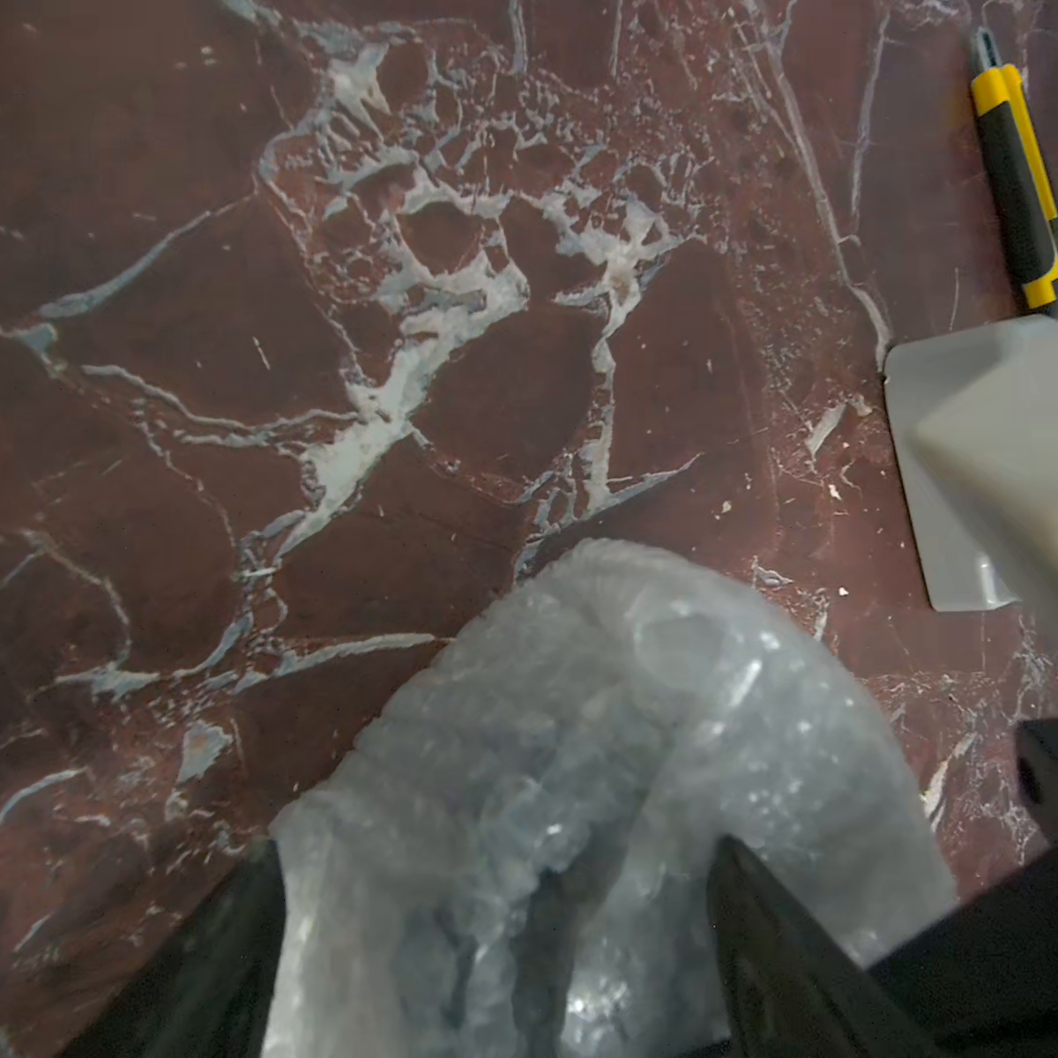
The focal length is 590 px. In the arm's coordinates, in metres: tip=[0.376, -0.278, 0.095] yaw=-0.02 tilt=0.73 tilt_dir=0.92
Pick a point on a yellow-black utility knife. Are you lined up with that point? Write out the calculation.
Yellow-black utility knife: at (1022, 184)
Going straight down, the gripper lands at: (362, 753)
Offset right in the picture ≈ 0.354 m
Offset up in the picture ≈ 0.246 m
Picture right, in the arm's axes = (cos(yaw), sin(yaw)) = (cos(-0.02), sin(-0.02)) = (1.000, -0.020)
Picture up, in the arm's axes = (-sin(yaw), cos(yaw)) = (0.020, 1.000)
Move = offset right · picture right + offset up · picture up = 0.354 · (1.000, -0.020) + 0.246 · (0.020, 1.000) = (0.359, 0.239) m
Goal = tip + move = (0.376, -0.278) + (0.359, 0.239) = (0.735, -0.039) m
Distance to move = √(0.359² + 0.239²) = 0.431 m
Lined up (within 0.02 m)? 0.431 ≥ 0.02, so no
